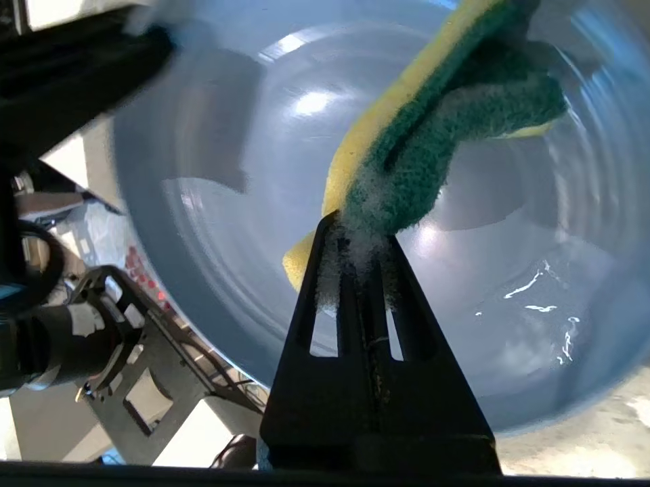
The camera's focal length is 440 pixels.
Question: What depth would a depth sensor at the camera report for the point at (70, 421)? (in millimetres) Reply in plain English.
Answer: The depth is 1387 mm.

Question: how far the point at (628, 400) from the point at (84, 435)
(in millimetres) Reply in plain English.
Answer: That's roughly 1673 mm.

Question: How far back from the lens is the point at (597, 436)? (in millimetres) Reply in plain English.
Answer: Close to 206 mm.

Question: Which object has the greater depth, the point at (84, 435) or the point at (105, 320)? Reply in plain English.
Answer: I'd go with the point at (84, 435).

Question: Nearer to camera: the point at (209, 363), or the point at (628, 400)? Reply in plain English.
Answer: The point at (628, 400) is in front.

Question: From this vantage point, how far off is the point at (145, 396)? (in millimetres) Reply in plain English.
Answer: The depth is 476 mm.

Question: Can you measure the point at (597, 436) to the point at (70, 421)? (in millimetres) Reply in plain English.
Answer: Roughly 1601 mm in a straight line.

